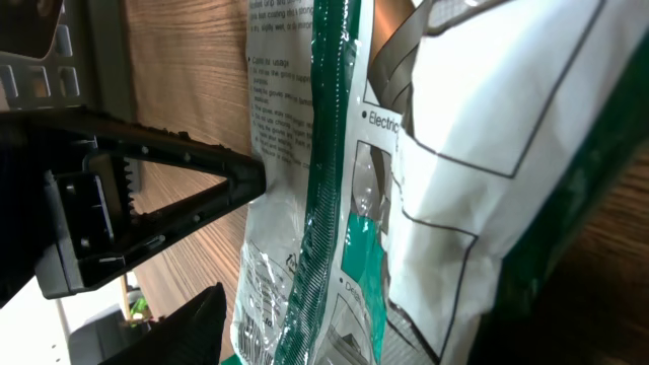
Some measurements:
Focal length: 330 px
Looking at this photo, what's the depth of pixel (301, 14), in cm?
10.9 centimeters
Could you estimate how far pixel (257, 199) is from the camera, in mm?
157 millimeters
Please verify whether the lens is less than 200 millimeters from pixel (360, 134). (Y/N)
Y
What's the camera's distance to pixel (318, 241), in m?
0.120 meters
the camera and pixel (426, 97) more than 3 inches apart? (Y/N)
N
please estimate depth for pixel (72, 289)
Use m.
0.115 meters
